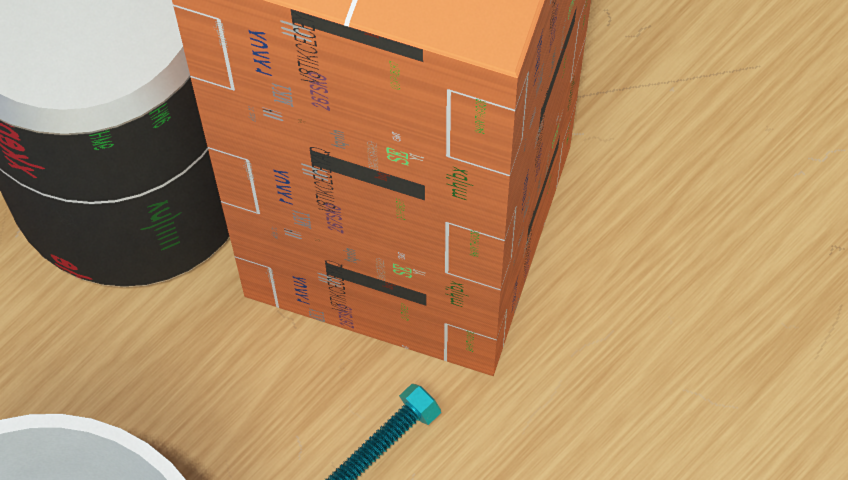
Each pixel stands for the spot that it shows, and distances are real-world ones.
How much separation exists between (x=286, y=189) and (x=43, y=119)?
0.182 feet

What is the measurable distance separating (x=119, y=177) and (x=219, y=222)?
0.068 m

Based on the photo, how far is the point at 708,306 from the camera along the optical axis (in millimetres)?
670

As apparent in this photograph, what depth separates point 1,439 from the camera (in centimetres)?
56.4

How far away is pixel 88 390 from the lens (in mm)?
664

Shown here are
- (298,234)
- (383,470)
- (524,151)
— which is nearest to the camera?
(524,151)

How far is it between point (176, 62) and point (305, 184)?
0.126 ft

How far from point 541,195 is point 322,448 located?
89 mm

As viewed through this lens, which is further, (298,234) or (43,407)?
(43,407)

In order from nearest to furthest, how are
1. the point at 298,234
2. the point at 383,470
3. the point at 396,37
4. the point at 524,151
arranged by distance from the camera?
the point at 396,37
the point at 524,151
the point at 298,234
the point at 383,470

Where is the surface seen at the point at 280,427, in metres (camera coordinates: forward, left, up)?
(0.661, 0.037, -0.048)

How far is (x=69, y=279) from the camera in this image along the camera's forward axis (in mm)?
673

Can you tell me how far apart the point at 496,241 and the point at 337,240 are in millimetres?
52

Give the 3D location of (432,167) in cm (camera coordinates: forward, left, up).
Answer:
(52.7, -0.2, 1.5)

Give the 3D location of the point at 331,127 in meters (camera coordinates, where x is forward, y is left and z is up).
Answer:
(0.525, 0.019, 0.023)

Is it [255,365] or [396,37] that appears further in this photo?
[255,365]

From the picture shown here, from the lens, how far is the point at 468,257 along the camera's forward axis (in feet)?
1.891

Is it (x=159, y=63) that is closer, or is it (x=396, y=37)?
(x=396, y=37)

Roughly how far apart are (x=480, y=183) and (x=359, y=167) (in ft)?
0.097

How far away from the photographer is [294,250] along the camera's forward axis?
0.616 m

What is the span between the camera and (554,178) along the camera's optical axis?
2.160 feet

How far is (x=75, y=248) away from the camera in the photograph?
0.642 meters

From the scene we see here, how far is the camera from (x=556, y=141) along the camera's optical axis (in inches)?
24.51
